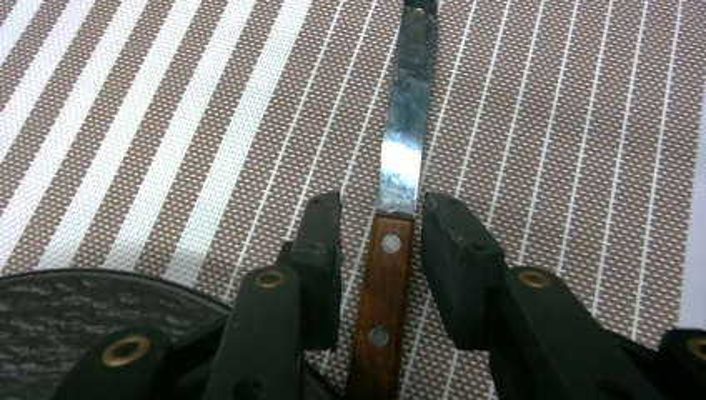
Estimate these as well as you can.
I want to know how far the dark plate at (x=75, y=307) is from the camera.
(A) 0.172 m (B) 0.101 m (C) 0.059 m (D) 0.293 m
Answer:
B
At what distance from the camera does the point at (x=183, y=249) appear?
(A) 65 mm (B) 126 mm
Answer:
B
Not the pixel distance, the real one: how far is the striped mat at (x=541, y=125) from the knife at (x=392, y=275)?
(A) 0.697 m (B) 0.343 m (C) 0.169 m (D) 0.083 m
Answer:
D
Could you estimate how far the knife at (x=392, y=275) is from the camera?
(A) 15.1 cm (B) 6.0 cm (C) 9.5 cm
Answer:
C
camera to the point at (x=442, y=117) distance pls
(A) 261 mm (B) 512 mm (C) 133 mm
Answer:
C
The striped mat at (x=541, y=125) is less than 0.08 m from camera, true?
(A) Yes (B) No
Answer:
B
